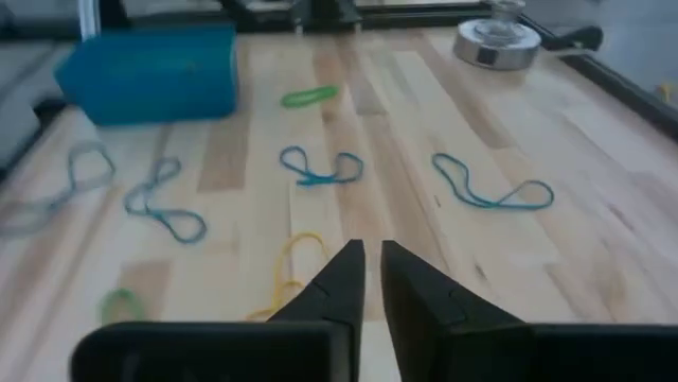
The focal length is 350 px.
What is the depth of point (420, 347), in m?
0.07
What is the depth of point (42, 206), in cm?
31.6
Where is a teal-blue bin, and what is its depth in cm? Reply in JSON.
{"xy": [156, 74], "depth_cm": 36.9}
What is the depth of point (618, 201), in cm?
33.4
